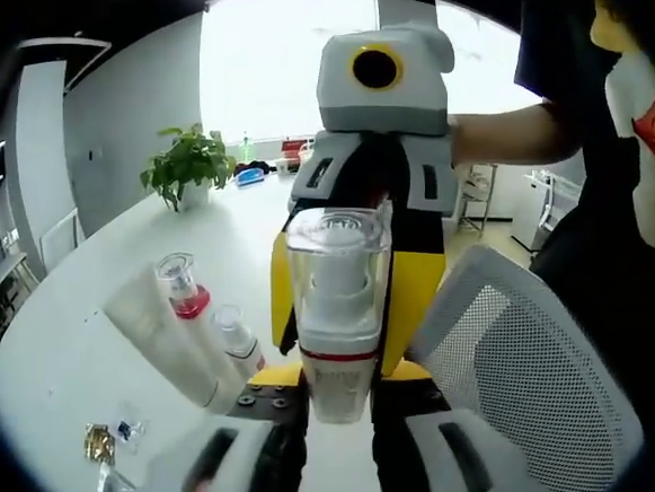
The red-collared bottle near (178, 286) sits 7 inches from the camera.
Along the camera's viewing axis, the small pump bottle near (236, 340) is 7 inches out.
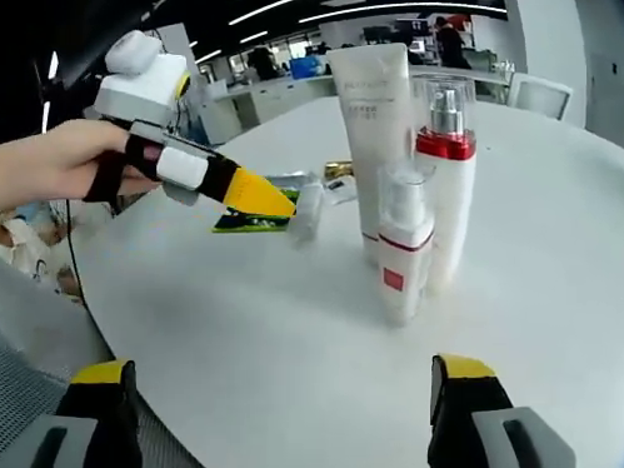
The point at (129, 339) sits 9 inches from the camera.
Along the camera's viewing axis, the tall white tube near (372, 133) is 7 inches out.
